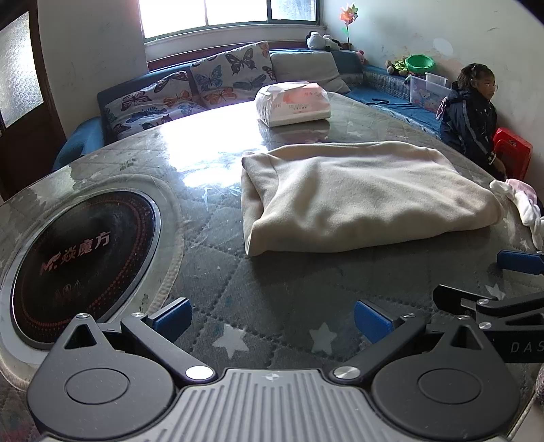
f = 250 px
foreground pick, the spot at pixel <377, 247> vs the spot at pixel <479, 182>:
the spot at pixel <377, 247>
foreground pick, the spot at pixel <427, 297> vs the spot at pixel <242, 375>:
the spot at pixel <242, 375>
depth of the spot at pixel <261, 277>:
7.7 inches
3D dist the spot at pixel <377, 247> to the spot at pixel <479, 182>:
10.1 inches
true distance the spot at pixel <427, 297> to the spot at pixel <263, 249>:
5.4 inches
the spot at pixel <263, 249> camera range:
7.5 inches
